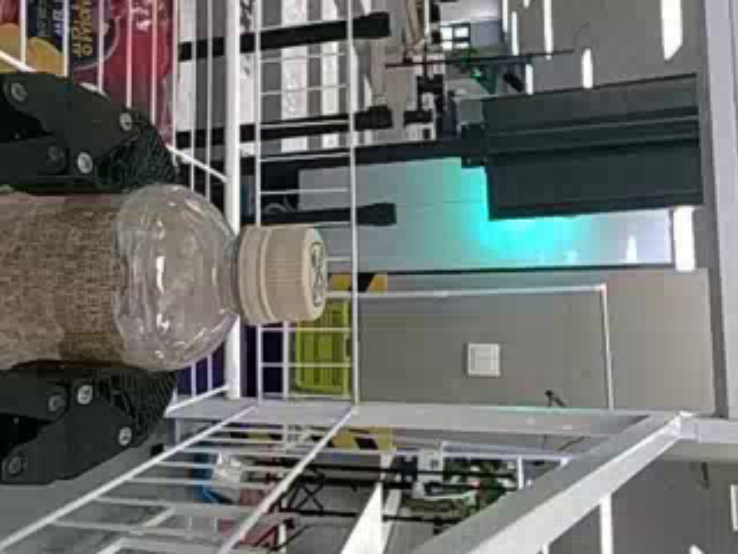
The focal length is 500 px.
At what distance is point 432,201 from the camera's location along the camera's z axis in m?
2.07

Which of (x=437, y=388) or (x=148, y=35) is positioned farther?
(x=437, y=388)

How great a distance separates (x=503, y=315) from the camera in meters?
1.94

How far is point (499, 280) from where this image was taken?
1.97m

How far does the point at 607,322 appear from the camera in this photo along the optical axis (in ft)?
6.08

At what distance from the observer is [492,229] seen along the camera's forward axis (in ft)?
6.64

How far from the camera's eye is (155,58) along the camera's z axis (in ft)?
1.35

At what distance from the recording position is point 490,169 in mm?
1307

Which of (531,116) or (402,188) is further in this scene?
(402,188)

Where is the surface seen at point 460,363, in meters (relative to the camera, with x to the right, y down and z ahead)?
(0.349, 0.334, 1.954)

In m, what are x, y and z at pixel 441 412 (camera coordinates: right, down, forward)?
(0.051, 0.096, 0.358)

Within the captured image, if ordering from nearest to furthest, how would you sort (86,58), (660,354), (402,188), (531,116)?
1. (86,58)
2. (531,116)
3. (660,354)
4. (402,188)

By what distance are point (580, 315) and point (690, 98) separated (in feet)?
2.88

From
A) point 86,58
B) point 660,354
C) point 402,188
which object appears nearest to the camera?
point 86,58

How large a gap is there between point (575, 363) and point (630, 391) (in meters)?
0.21

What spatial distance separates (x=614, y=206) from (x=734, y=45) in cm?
101.4

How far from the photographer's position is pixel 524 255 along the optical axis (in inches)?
78.68

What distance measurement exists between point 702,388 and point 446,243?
104.3 cm

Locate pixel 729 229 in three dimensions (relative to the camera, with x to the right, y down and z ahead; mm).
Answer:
(232, -31, 330)

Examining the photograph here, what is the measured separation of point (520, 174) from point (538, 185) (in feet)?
0.18

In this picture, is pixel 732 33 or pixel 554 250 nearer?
pixel 732 33

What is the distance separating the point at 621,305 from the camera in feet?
6.13

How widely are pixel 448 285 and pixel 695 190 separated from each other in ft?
3.12
